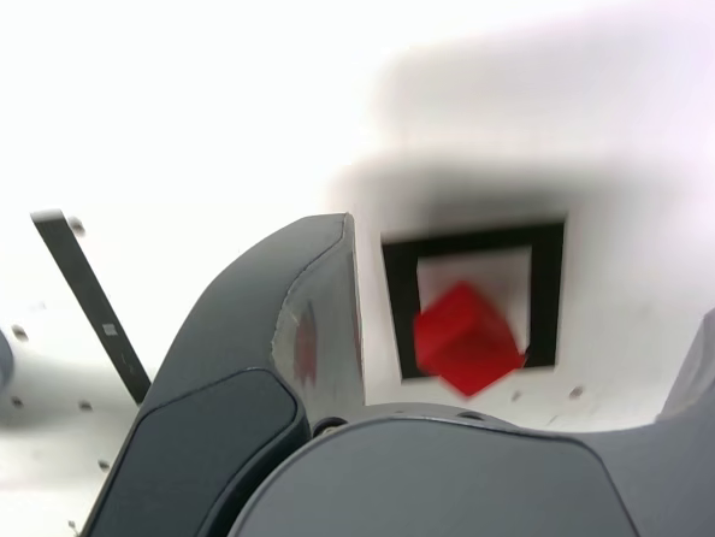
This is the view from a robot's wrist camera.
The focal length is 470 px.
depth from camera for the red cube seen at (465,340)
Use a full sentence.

Measured from the camera, the red cube seen at (465,340) is 9.4 in away.

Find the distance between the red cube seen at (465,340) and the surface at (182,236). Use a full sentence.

In the real scene, the red cube seen at (465,340) and the surface at (182,236) are separated by 6.4 in, point to point.

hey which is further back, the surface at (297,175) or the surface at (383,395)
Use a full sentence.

Of the surface at (297,175) and the surface at (383,395), the more distant from the viewpoint is the surface at (383,395).

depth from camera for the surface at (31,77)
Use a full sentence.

The distance between the lens and the surface at (31,77) is 8.6 in.

